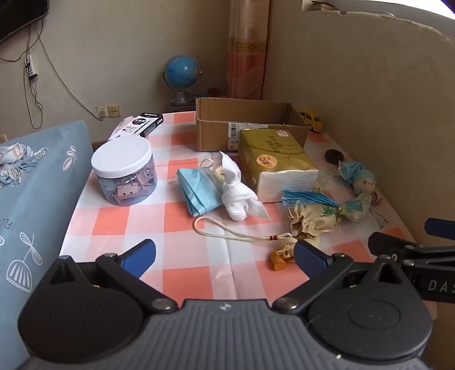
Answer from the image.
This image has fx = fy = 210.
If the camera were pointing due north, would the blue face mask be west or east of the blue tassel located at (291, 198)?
West.

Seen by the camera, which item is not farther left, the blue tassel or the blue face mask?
The blue tassel.

